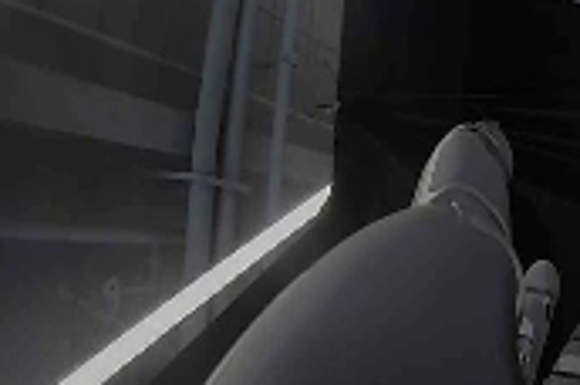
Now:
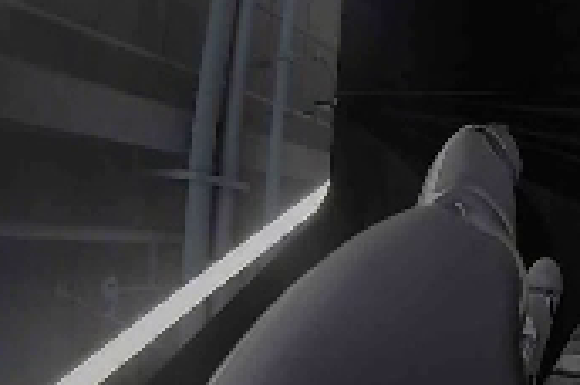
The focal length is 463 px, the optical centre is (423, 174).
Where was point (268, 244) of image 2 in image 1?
[269, 247]
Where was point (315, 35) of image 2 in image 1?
[317, 37]
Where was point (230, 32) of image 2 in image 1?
[233, 34]
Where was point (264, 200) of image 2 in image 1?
[266, 203]
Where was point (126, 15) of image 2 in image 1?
[128, 16]
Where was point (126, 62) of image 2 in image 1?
[128, 64]
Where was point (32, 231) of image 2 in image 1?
[33, 232]
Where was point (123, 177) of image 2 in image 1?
[124, 178]
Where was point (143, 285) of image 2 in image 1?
[144, 287]
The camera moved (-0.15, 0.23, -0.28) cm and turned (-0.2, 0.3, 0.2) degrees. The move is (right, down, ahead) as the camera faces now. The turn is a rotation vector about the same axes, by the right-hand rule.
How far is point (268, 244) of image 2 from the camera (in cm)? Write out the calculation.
Match in image 1: (269, 247)
Lens distortion: too large to triangulate
Estimated depth ≈ 188.5 cm
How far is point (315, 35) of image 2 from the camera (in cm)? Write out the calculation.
Match in image 1: (317, 37)
Lens distortion: too large to triangulate
Estimated depth ≈ 288.1 cm
